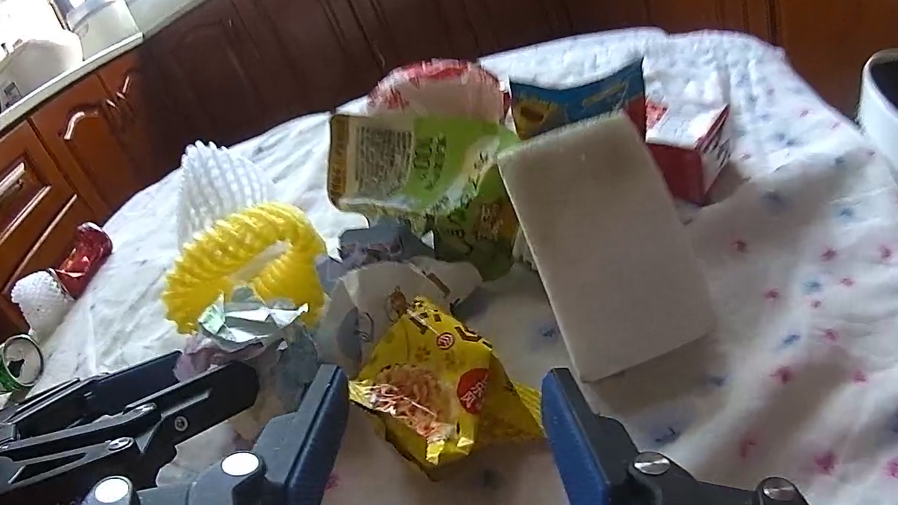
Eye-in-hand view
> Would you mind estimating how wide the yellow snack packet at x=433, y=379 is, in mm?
50 millimetres.
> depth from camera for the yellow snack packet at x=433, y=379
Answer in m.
0.134 metres.
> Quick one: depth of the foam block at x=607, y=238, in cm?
13.6 centimetres.
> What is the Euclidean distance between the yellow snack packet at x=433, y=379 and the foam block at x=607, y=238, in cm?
6.9 centimetres.
